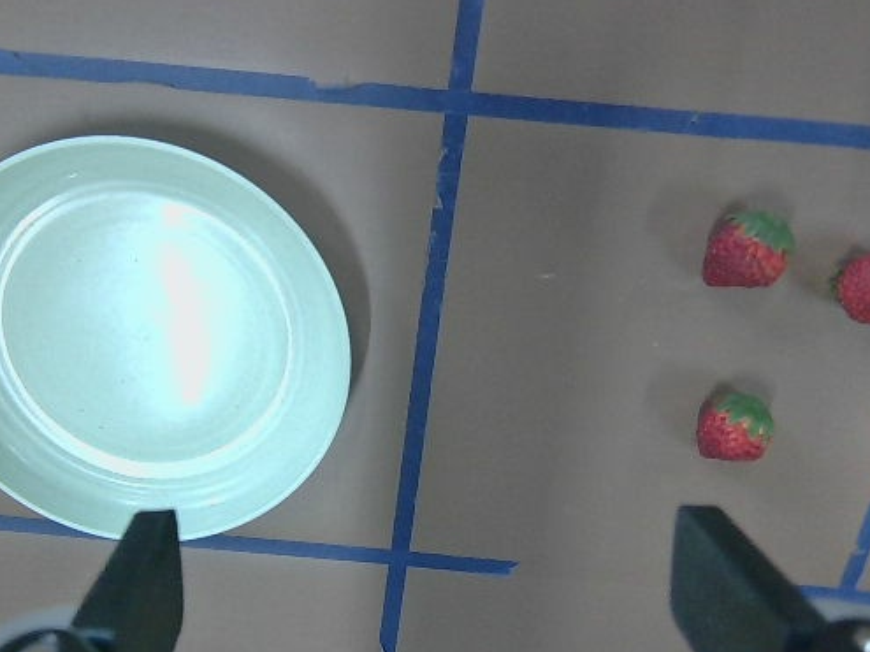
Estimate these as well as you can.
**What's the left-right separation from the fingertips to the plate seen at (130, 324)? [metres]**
0.126 metres to the left

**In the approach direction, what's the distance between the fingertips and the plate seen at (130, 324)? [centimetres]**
22.5 centimetres

